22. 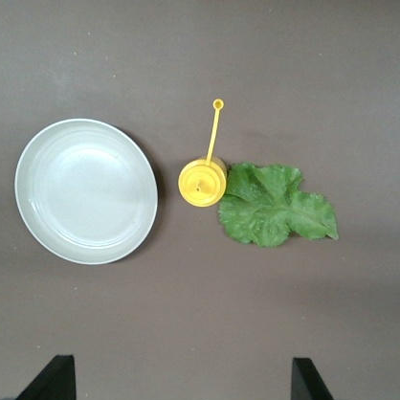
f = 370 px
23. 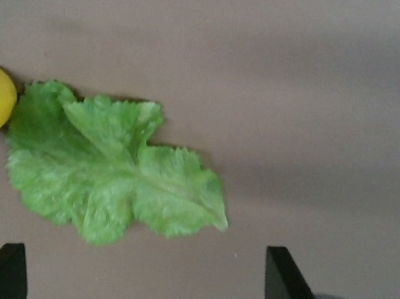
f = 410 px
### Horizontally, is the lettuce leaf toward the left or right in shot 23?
left

